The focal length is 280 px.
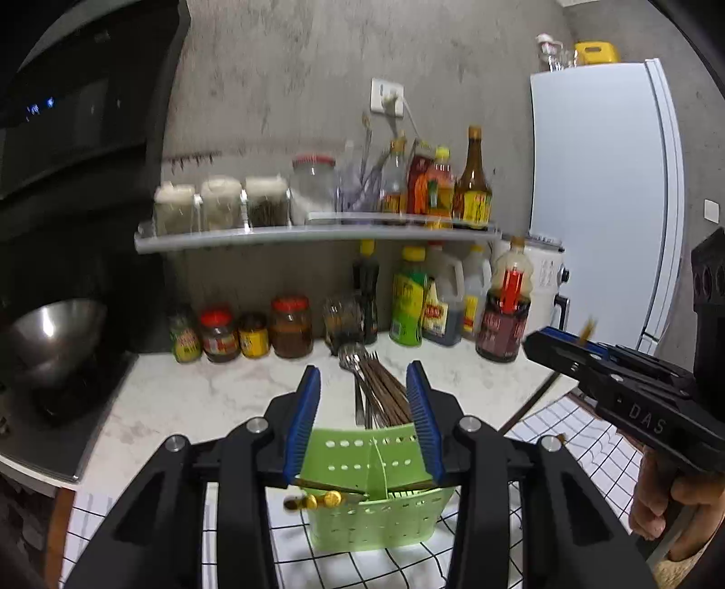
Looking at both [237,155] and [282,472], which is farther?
[237,155]

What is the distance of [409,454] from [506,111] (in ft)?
3.167

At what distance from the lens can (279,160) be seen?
0.525 m

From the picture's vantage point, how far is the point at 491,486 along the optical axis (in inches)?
2.12

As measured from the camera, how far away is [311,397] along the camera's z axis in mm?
105

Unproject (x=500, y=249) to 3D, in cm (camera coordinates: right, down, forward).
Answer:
(34.5, -13.7, 62.3)

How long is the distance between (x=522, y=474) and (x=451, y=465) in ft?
0.083

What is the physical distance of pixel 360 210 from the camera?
1.734 ft

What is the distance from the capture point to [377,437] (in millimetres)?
255

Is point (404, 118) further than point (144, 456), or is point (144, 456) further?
point (404, 118)

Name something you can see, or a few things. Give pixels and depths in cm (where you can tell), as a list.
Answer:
- green perforated utensil basket (385, 512): 18.6 cm
- shelf (313, 234): 47.4 cm
- steel wok (50, 335)
- white fridge (603, 190)

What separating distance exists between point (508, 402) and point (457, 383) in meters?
0.116

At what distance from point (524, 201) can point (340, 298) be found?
2.309 ft

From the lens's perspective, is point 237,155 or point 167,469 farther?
point 237,155

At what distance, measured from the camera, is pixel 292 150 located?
1.728ft

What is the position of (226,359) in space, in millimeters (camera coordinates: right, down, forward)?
(-297, 119, 557)

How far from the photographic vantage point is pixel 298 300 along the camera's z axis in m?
0.587

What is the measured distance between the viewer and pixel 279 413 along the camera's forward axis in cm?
8.9
